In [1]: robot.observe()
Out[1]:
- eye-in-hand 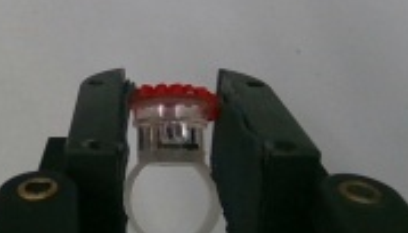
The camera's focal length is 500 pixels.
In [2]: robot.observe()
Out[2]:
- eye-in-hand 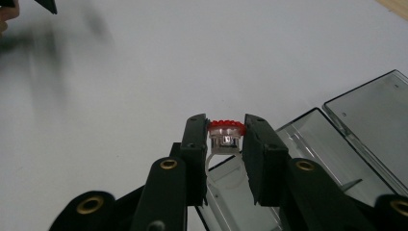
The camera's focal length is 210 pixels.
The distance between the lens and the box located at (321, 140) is 19.3 cm.
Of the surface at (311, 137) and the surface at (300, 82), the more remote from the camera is the surface at (300, 82).
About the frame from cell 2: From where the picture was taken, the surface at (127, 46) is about 29.1 cm away.
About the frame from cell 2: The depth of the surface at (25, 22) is 34.8 cm.
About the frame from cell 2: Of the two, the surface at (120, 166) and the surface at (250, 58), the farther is the surface at (250, 58).
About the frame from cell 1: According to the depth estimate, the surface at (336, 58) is 19.3 cm from the camera.
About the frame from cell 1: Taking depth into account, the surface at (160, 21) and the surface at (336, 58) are 6.7 cm apart.
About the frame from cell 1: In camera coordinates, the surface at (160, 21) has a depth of 19.6 cm.
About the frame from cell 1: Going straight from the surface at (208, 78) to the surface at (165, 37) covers 2.4 cm.
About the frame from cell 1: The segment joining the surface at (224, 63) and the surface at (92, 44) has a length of 5.2 cm.
